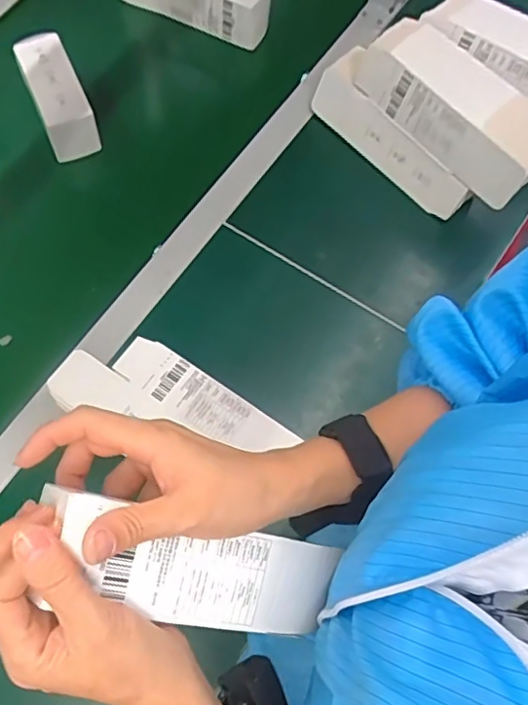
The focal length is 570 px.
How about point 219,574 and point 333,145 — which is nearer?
point 219,574

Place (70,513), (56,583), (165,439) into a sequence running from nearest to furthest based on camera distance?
1. (56,583)
2. (70,513)
3. (165,439)

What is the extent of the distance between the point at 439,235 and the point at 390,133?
0.441ft

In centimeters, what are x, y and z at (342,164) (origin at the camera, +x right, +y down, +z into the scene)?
(9.6, -23.4, 78.2)

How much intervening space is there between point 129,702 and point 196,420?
34.8 cm

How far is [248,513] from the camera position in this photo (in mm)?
294

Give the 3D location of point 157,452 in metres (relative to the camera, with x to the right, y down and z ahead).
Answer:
(-0.056, 0.053, 0.288)

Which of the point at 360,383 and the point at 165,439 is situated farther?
the point at 360,383

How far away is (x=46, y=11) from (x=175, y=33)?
0.622 ft

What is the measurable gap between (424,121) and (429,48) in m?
0.07

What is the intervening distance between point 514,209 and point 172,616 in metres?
0.65

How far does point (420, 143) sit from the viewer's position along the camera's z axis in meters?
0.72

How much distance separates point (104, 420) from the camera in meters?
0.29

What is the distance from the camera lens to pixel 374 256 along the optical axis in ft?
2.38

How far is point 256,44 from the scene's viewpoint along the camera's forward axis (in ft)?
2.81

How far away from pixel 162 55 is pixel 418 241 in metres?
0.48

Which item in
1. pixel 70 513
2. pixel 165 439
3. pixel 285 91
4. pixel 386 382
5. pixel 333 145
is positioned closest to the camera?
pixel 70 513

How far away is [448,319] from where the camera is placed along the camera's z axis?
1.196 feet

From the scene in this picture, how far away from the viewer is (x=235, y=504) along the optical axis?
0.29m

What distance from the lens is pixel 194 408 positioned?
0.59 m

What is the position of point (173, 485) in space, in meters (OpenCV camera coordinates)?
(-0.048, 0.071, 0.290)

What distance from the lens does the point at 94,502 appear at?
10.67 inches

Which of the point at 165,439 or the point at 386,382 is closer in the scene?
the point at 165,439
